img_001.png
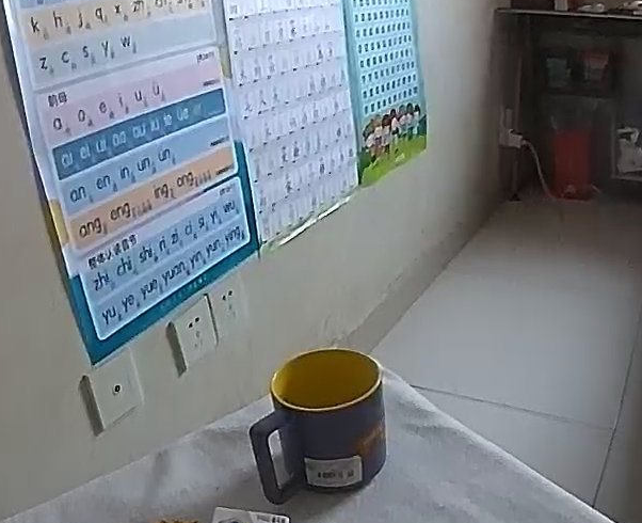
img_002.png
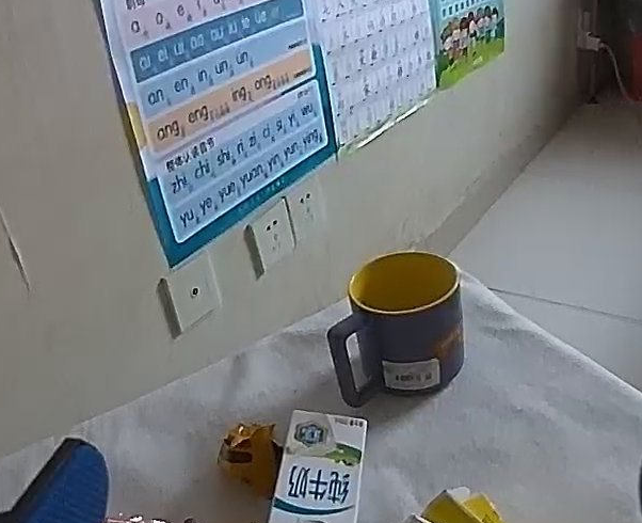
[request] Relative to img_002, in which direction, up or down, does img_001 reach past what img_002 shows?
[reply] up
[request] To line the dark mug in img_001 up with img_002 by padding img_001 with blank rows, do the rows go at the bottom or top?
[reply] bottom
